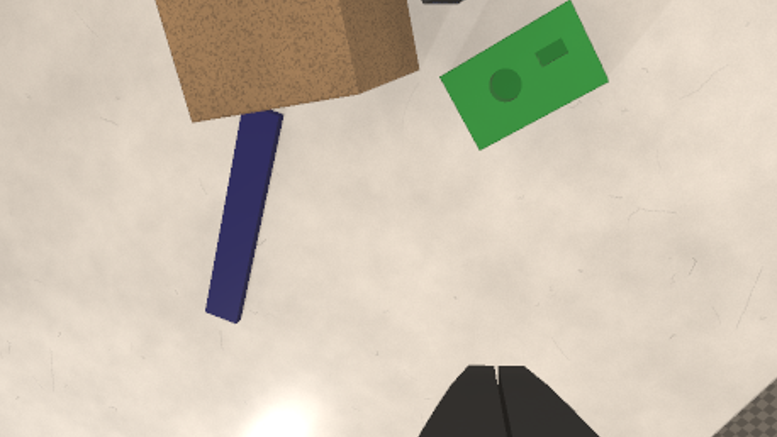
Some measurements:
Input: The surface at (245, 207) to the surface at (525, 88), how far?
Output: 164 millimeters.
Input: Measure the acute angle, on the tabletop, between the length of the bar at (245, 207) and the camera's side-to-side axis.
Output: 74°.
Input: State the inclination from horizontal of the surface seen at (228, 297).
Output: 0°.
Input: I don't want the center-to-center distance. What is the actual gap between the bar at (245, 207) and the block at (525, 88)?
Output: 88 millimeters.
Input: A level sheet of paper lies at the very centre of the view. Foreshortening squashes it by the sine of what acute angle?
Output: 67°.
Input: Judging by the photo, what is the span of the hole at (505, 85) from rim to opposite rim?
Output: 14 millimeters.
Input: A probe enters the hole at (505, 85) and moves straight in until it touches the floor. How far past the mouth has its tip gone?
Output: 11 millimeters.
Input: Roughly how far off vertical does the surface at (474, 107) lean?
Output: 90°.
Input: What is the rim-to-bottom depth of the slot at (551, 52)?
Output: 7 millimeters.
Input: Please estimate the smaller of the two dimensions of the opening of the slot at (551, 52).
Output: 7 millimeters.
